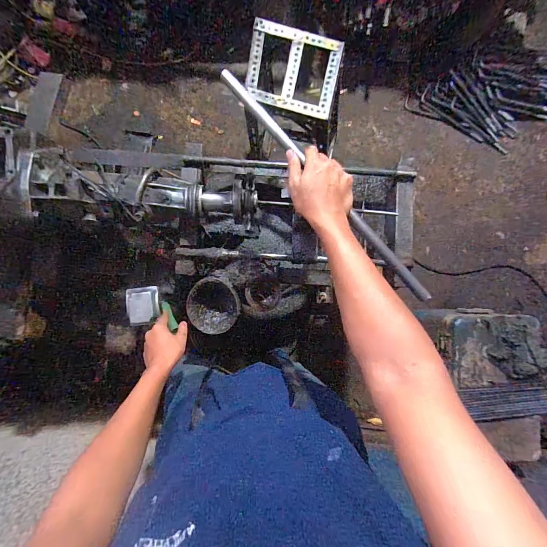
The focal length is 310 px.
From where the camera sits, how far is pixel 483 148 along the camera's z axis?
1.473 meters

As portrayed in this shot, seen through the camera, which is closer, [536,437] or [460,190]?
[536,437]

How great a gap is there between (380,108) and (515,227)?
33.21 inches

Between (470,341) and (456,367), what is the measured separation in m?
0.105

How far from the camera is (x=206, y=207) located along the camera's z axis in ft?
2.034

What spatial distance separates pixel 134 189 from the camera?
0.585 m

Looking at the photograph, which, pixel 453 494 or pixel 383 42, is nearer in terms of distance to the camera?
pixel 453 494

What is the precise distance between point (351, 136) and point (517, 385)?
120.5 cm

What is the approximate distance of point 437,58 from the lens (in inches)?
53.92

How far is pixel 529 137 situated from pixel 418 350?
176.2cm

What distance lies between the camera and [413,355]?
31.6 cm

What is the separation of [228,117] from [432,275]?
116.8cm

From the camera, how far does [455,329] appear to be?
1052mm

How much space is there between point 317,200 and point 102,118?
140.0 centimetres

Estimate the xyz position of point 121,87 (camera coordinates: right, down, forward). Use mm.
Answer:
(-690, -844, 1391)

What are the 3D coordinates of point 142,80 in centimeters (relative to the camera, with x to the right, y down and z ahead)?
(-59.1, -87.4, 138.1)

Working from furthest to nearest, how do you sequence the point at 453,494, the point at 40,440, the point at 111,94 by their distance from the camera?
the point at 111,94 → the point at 40,440 → the point at 453,494

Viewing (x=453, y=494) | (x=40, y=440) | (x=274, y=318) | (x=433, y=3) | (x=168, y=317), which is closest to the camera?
(x=453, y=494)

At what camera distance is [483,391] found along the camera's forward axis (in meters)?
1.051

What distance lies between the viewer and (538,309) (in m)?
1.508

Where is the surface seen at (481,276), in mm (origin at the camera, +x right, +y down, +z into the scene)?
(991, 17, 1455)

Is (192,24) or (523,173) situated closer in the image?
(192,24)

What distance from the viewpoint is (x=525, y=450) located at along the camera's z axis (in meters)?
1.060
